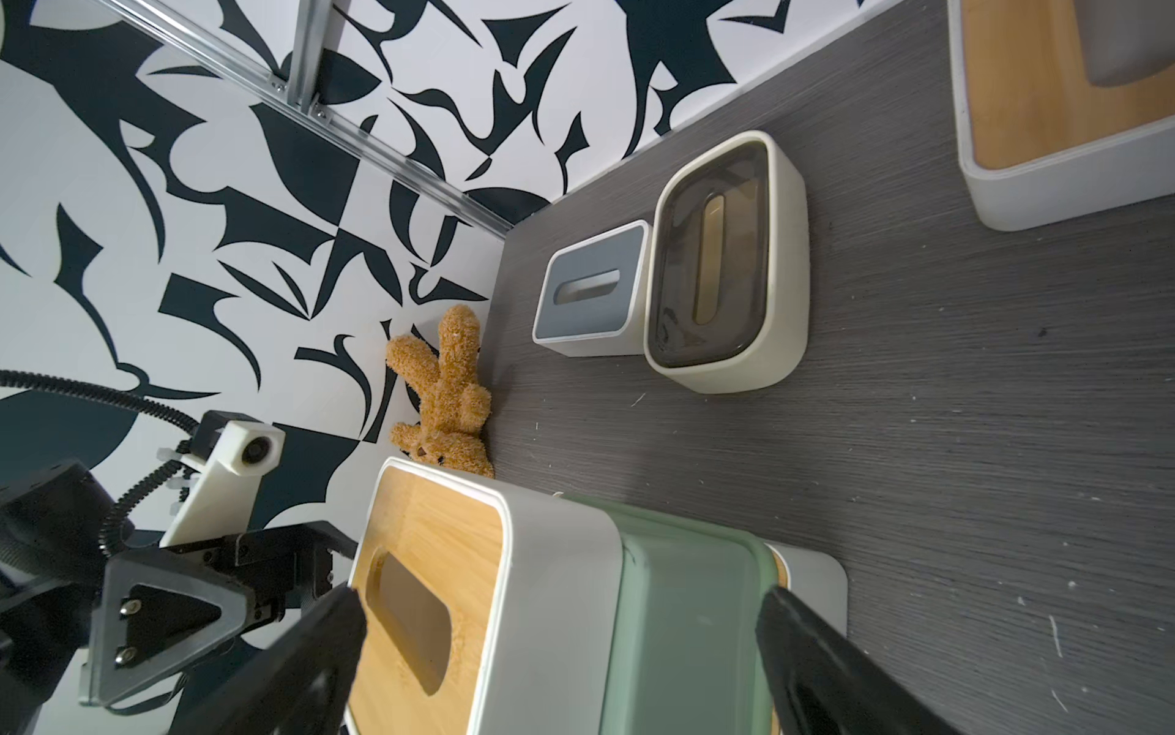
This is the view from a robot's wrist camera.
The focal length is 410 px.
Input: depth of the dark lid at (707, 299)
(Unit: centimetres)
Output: 33.8 centimetres
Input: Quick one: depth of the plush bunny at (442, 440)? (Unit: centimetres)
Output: 64.3 centimetres
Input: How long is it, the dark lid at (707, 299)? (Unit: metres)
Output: 0.180 metres
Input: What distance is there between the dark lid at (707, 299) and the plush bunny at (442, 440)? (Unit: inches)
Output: 18.1 inches
